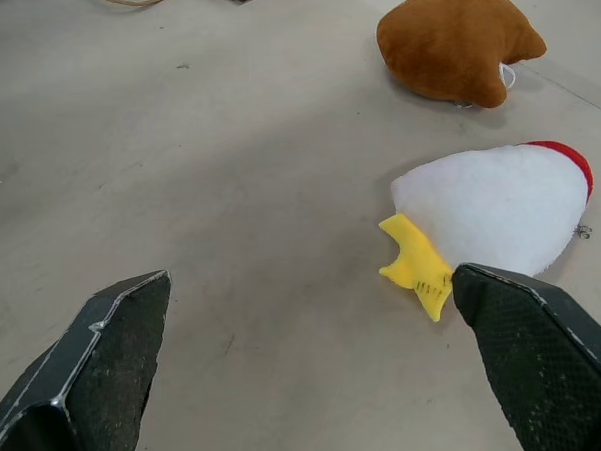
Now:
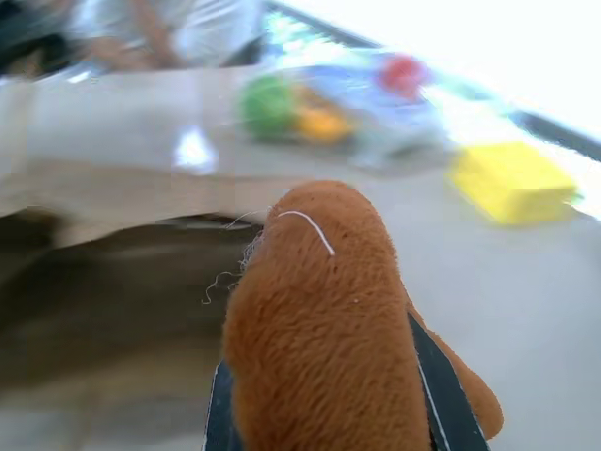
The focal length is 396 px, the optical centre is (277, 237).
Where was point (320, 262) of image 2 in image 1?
moved
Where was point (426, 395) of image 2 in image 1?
on the gripper
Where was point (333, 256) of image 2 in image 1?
moved
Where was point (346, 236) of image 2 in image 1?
moved
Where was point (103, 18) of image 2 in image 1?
out of view
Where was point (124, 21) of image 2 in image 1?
out of view
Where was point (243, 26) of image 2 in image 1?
out of view
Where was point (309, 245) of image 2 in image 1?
moved
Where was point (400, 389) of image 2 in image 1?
on the gripper
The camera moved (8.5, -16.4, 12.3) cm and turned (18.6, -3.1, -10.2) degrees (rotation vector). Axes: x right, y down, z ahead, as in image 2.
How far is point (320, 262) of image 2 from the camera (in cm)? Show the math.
Match in image 1: it moved, so can't triangulate
Estimated depth ≈ 6.3 cm
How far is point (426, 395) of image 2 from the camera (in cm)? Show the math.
Match in image 1: it moves with the camera, so can't triangulate
Estimated depth ≈ 6.0 cm
